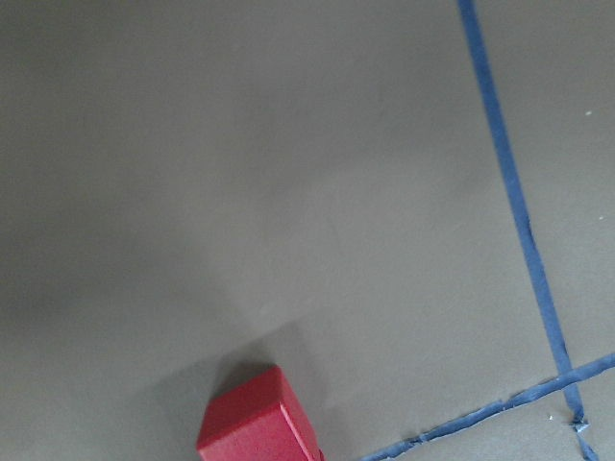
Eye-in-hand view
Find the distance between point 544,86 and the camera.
roughly 0.276 m
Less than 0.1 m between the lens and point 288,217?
no
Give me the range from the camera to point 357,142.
roughly 0.267 m
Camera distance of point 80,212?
roughly 0.254 m
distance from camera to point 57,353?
roughly 0.259 m
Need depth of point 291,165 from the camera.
roughly 0.264 m
